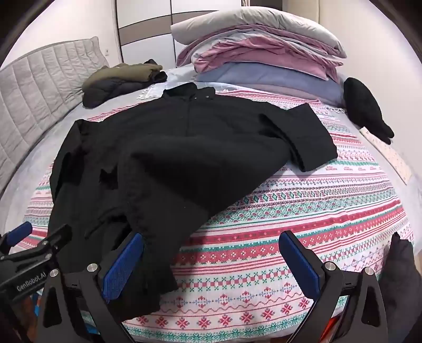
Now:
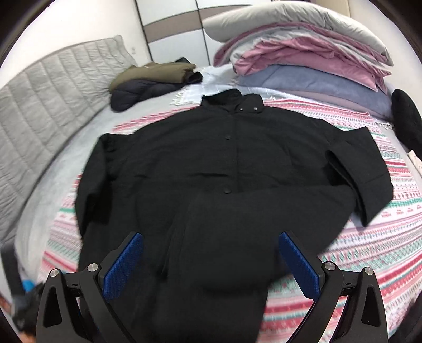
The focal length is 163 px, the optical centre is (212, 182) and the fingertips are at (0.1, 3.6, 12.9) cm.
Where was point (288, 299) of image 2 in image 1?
[233, 229]
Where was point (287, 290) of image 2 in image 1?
[231, 221]
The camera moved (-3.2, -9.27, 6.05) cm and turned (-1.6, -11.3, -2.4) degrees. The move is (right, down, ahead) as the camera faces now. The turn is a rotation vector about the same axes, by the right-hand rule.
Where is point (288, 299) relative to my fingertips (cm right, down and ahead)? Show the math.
Same point in image 1: (233, 229)
Lens distortion: too large to triangulate
Depth by eye: about 15.8 cm
Right of the camera: about 10.3 cm
Down from the camera: about 15.6 cm
Offset = (right, down, depth) - fingertips = (10.3, 15.6, 15.8) - (0.1, 3.6, 12.9) = (10.2, 12.0, 2.9) cm
Would closing now pinch that exact spot? no
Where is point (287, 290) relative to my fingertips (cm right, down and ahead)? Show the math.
Same point in image 1: (231, 221)
Lens distortion: too large to triangulate
Depth by eye: about 16.6 cm
Right of the camera: about 10.1 cm
Down from the camera: about 14.4 cm
Offset = (right, down, depth) - fingertips = (10.1, 14.4, 16.6) - (0.1, 3.6, 12.9) = (10.0, 10.8, 3.7) cm
Would closing now pinch that exact spot? no
